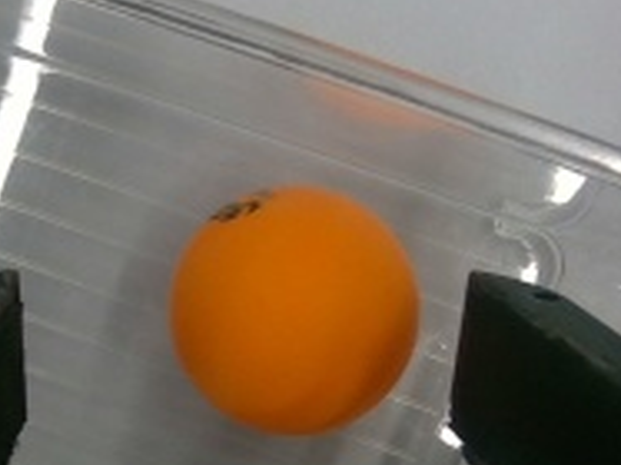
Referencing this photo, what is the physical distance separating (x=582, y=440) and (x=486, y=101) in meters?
0.085

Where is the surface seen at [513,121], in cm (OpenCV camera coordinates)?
(3.8, -2.1, 15.1)

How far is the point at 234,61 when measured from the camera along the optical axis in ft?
0.480

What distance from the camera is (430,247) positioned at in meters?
0.151

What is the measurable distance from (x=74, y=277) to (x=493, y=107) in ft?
0.297

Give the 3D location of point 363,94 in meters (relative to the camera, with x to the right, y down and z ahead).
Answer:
(0.010, -0.027, 0.148)

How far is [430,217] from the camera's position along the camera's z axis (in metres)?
0.150

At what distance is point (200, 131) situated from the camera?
146 mm

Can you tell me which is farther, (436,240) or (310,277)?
(436,240)

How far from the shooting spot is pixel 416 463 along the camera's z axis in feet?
0.503

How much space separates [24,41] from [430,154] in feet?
0.279

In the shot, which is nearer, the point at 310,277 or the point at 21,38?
the point at 310,277

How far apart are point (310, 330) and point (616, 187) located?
76 millimetres

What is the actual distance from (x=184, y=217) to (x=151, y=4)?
4.3 cm

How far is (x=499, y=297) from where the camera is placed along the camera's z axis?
99 mm

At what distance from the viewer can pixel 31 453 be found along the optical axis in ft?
0.488

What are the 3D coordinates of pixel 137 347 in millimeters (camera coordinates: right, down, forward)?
(-37, 24, 148)

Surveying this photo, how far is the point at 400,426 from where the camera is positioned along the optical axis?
15.3 centimetres

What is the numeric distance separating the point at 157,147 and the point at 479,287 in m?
0.072

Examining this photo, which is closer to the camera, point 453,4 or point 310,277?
point 310,277

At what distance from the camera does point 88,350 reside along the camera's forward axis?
0.148 meters
